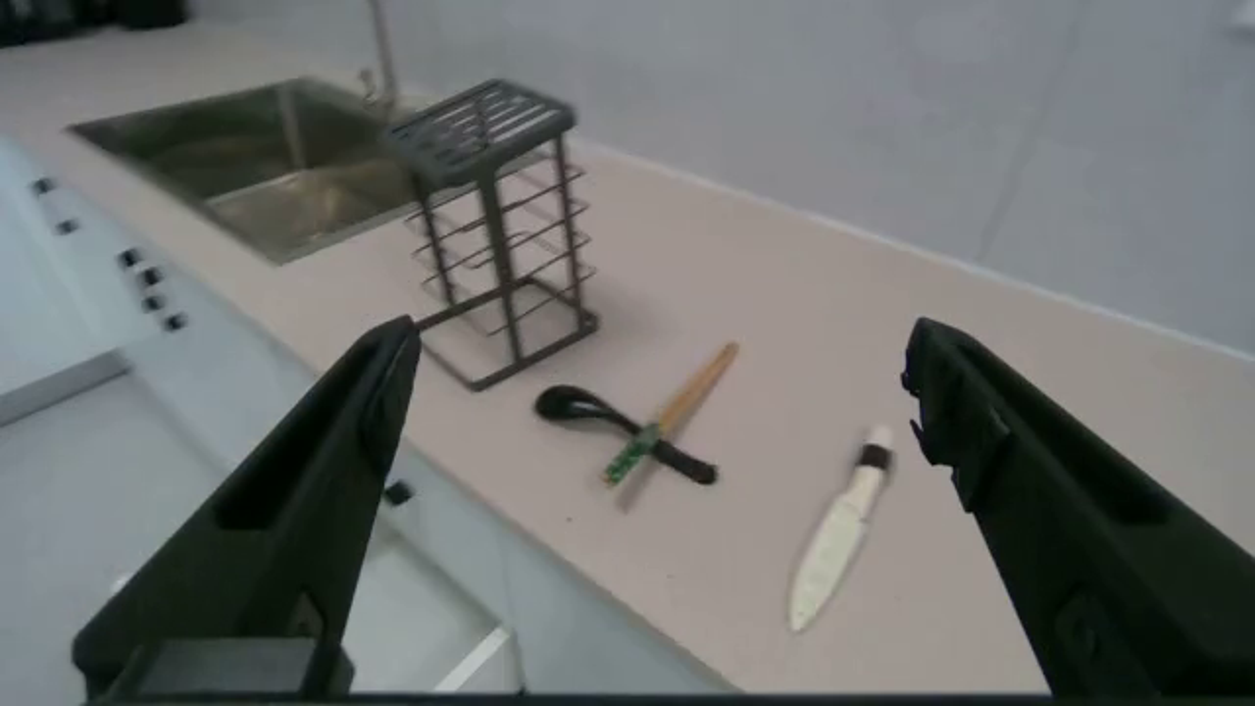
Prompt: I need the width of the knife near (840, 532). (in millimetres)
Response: 31 millimetres

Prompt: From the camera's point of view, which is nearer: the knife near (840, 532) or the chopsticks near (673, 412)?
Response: The knife

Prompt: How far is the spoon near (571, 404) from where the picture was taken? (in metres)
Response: 0.522 metres

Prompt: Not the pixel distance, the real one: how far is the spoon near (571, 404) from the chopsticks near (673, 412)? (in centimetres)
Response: 8.5 centimetres

